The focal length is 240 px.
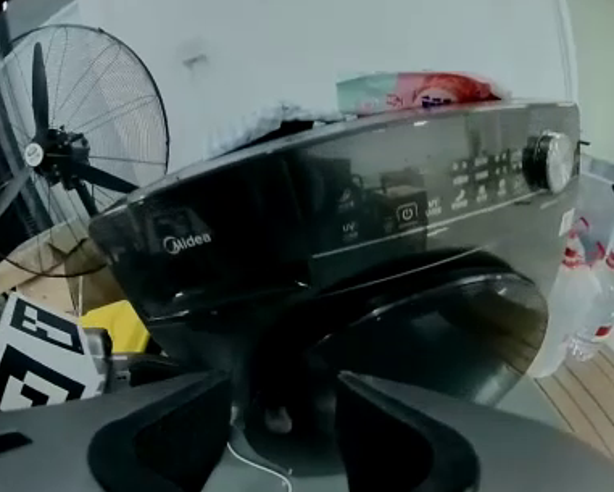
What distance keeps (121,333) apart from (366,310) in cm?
58.0

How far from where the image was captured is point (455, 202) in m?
0.195

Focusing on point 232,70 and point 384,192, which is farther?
point 232,70

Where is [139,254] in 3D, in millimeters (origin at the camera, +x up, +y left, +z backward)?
(-7, 149, -189)

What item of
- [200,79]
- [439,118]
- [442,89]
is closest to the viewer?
[439,118]

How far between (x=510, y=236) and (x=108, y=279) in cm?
140.4

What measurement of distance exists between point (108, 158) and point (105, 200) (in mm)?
125

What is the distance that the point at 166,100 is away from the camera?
0.697 m

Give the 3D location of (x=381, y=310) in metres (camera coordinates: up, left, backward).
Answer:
(-0.058, -0.068, -0.215)

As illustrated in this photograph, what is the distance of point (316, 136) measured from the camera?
16.5 centimetres

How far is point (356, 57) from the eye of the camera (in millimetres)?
732

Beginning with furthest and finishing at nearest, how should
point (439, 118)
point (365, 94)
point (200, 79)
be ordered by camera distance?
point (200, 79), point (365, 94), point (439, 118)

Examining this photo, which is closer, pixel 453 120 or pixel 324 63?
pixel 453 120

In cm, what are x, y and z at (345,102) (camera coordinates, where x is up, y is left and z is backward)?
(23.1, -6.5, -36.1)

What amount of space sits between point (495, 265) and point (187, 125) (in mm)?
921

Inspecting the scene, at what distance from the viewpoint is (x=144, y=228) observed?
0.585 feet

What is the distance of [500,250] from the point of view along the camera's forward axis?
23.0cm

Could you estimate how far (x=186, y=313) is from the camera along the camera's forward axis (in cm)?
22.2

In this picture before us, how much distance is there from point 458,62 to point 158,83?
1133mm

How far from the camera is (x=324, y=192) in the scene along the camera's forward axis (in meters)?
0.179

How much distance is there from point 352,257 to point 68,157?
793mm

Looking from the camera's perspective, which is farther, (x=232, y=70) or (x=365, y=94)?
(x=232, y=70)

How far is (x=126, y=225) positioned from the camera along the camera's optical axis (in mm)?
175
